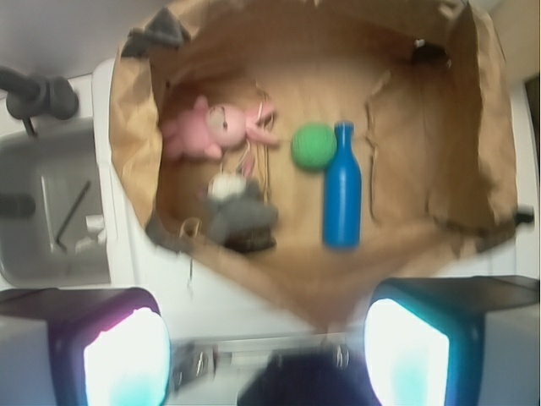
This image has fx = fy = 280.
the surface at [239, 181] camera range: 25.3 cm
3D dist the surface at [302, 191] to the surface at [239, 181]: 6.9 cm
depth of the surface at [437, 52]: 23.2 cm
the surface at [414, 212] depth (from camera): 26.3 cm
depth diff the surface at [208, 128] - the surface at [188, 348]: -4.9 cm
